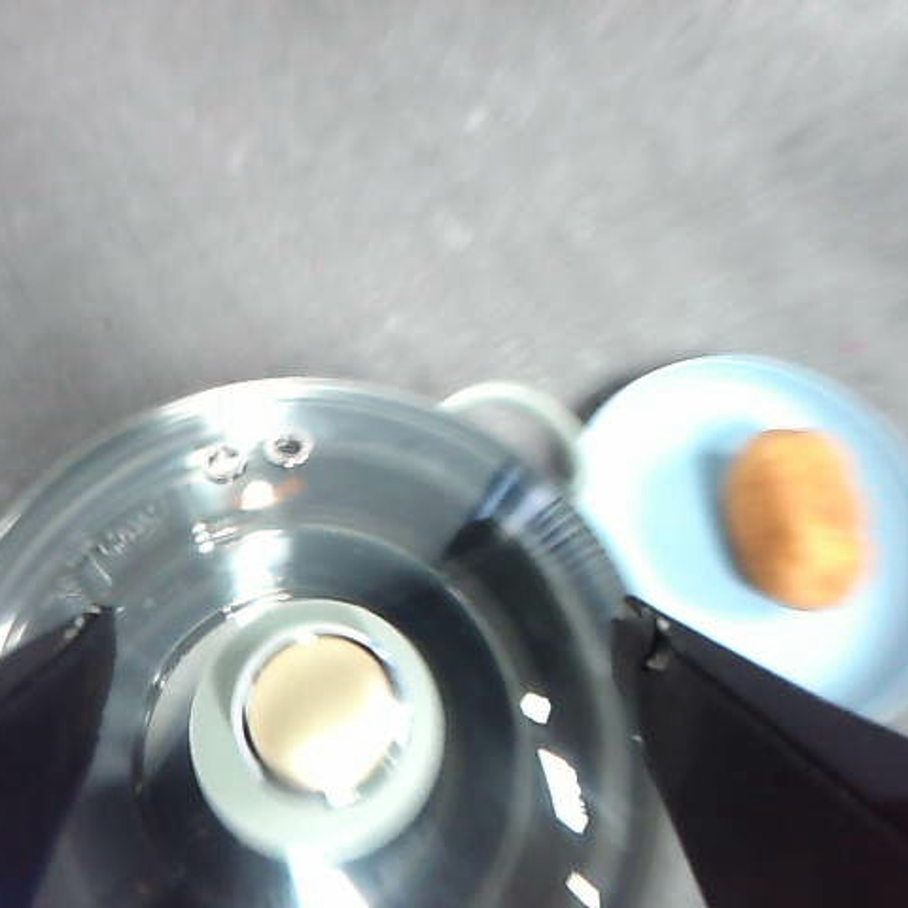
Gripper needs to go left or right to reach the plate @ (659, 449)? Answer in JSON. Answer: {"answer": "right"}
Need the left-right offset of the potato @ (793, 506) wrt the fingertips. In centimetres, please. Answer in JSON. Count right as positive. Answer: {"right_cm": 20.2}
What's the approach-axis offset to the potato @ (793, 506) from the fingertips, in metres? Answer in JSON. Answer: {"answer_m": 0.261}
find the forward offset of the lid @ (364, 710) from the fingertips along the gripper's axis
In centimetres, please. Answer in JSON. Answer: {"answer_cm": 7.9}
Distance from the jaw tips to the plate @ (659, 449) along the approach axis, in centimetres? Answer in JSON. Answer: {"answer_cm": 32.8}
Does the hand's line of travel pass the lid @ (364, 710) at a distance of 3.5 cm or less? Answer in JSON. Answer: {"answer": false}
